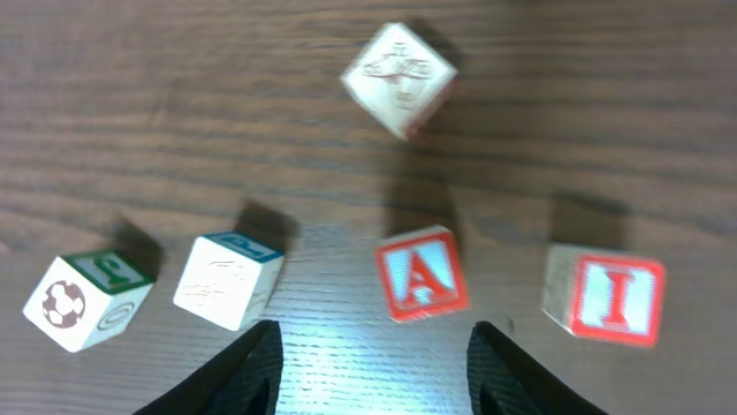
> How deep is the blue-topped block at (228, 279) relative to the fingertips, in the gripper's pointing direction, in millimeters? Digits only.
50
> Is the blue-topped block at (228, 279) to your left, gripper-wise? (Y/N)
Y.
